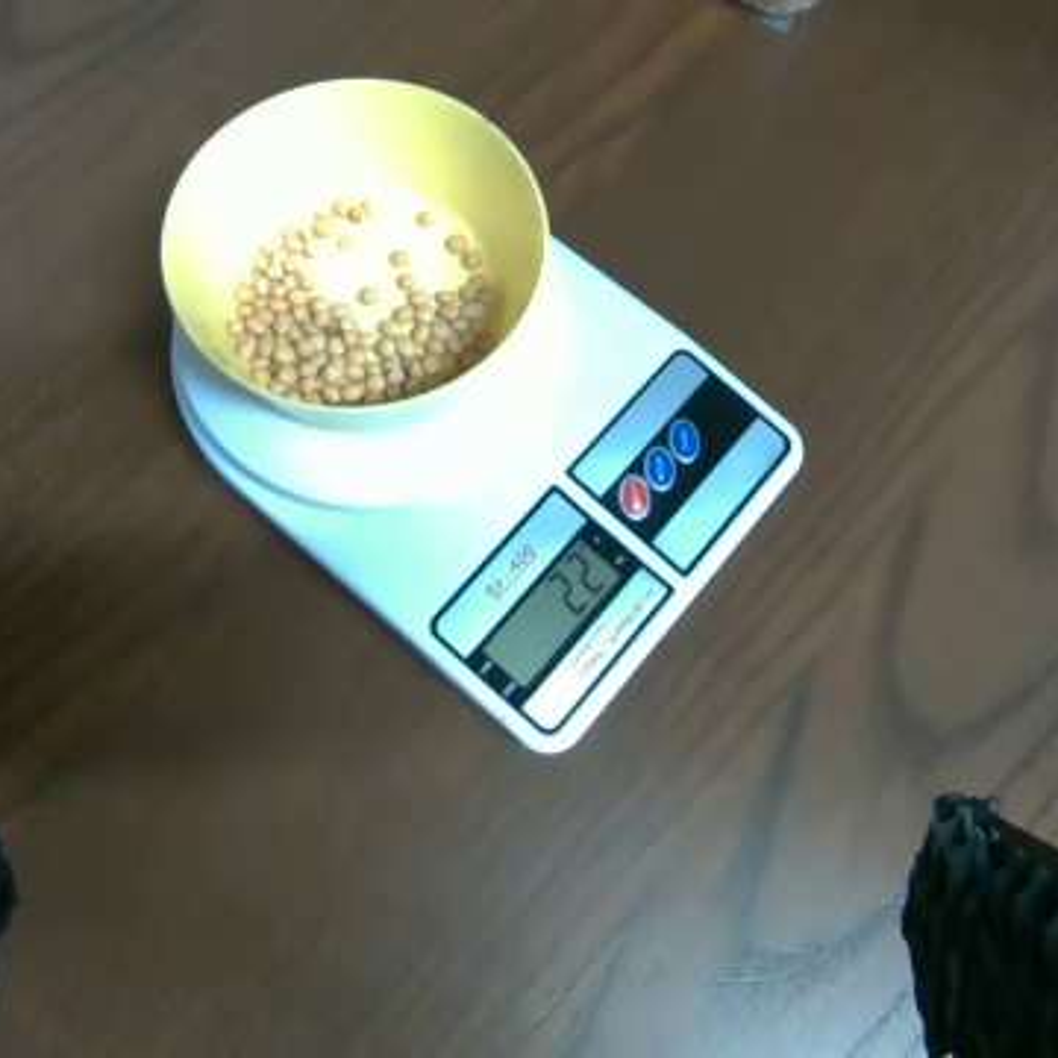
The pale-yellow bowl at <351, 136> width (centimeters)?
11.9
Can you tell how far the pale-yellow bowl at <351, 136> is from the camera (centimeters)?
32.5
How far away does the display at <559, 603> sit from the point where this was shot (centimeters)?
32.4
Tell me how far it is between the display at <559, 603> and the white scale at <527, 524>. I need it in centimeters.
2.9
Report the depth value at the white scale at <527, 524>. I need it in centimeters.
32.9
